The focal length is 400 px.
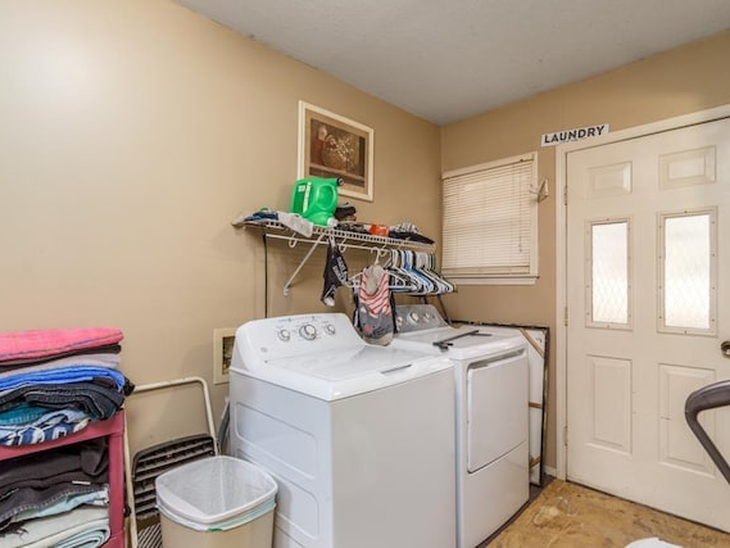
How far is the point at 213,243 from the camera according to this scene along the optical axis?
1967mm

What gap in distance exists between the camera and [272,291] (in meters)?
2.20

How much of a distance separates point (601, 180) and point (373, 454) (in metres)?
2.06

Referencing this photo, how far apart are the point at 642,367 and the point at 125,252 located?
8.78ft

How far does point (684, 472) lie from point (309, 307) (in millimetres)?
2201

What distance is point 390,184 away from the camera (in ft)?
9.25

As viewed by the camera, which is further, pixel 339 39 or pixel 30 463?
pixel 339 39

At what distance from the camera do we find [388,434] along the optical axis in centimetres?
148

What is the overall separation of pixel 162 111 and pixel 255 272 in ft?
2.78

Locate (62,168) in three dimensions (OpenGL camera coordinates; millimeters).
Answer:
(-1153, 401, -1570)

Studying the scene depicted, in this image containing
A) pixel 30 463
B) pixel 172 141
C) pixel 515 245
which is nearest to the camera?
pixel 30 463

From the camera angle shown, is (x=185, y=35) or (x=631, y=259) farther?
(x=631, y=259)

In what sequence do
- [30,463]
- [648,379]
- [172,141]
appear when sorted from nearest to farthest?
[30,463] → [172,141] → [648,379]

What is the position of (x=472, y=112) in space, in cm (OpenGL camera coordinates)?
(79, 118, -292)

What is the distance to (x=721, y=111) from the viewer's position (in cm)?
197

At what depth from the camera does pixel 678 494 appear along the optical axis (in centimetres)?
210

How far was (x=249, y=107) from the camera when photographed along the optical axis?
2088mm

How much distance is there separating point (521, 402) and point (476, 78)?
1.92 metres

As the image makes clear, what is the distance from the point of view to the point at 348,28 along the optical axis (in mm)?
1991

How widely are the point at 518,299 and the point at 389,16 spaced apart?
73.4 inches

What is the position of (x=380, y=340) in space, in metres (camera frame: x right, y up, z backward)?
(0.08, -0.36, -2.14)

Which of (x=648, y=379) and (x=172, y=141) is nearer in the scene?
(x=172, y=141)

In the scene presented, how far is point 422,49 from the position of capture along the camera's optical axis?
215cm
